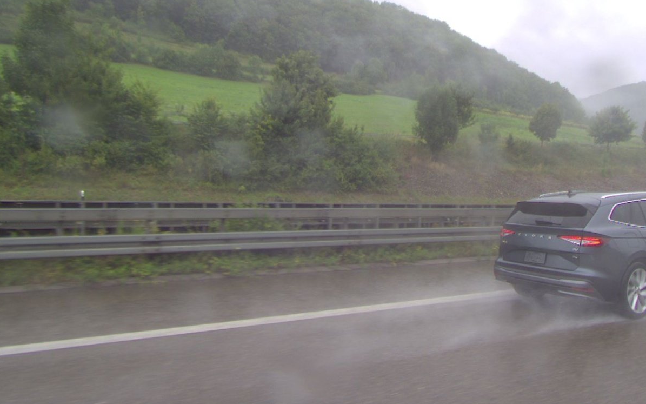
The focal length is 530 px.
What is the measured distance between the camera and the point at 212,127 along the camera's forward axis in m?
35.1

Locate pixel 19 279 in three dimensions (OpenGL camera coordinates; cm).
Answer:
(-457, -113, -828)

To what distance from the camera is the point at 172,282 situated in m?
9.25

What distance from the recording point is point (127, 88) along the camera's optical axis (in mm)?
33563

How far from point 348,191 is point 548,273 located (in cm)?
3155

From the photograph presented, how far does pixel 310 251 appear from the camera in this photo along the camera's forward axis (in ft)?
35.3

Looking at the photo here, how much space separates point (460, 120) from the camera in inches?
2022

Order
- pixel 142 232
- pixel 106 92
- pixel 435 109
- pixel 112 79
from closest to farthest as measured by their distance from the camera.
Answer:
pixel 142 232, pixel 106 92, pixel 112 79, pixel 435 109

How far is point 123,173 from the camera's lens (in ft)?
102

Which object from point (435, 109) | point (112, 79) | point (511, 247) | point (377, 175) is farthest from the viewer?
point (435, 109)

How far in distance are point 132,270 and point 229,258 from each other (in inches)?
63.5

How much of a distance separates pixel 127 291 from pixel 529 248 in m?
6.44

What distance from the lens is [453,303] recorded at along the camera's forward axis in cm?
563

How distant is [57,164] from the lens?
97.0 ft

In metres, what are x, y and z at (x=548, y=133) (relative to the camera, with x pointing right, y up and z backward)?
(26.07, 7.55, -60.24)

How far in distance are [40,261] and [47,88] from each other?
2567 cm

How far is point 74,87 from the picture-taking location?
1242 inches

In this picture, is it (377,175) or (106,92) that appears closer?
(106,92)

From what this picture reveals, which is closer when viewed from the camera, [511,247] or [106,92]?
[511,247]

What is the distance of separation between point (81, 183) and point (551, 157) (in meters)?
48.5

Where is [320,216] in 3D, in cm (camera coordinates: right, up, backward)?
(-5, -34, -1300)

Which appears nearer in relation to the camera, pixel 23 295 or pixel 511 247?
pixel 511 247

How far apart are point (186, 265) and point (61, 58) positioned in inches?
1051
